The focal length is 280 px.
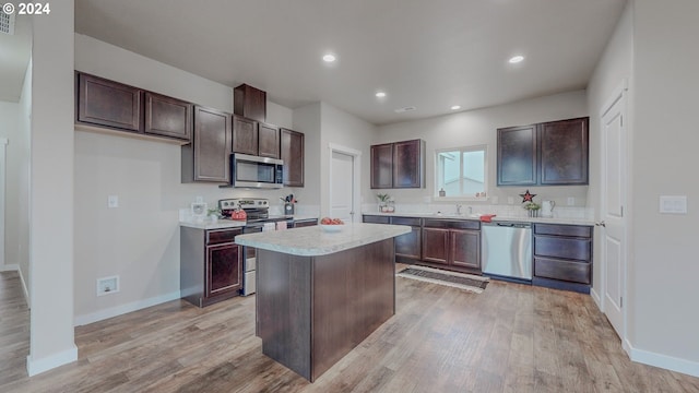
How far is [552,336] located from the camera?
2.53 m

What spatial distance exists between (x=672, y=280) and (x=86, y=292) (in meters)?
4.99

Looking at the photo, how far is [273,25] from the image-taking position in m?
2.65

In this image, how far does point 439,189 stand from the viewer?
5.59 meters

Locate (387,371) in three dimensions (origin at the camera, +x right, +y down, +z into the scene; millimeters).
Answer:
(270, 1254, 2023)

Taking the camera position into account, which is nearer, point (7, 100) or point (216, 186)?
point (216, 186)

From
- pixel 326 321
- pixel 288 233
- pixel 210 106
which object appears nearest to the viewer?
pixel 326 321

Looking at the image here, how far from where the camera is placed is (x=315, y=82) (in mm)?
3939

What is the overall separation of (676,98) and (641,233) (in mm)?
993

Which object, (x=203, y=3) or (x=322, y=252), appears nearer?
(x=322, y=252)

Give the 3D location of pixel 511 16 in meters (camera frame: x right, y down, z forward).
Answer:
(1.43, -1.58, 2.49)

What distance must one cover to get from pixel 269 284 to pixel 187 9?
240 cm

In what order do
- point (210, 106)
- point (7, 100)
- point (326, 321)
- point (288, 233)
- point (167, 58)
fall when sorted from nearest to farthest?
point (326, 321)
point (288, 233)
point (167, 58)
point (210, 106)
point (7, 100)

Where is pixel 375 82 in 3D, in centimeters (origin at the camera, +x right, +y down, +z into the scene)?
(36, -160, 396)

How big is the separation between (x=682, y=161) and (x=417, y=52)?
2382mm

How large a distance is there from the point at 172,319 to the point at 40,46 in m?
2.52

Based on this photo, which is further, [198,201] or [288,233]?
[198,201]

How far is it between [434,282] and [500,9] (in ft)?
10.9

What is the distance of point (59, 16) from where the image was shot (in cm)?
210

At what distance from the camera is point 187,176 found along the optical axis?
11.3 ft

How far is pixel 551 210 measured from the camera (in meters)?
4.34

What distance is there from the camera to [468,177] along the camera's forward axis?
527 centimetres

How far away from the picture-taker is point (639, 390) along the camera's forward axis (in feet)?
5.99
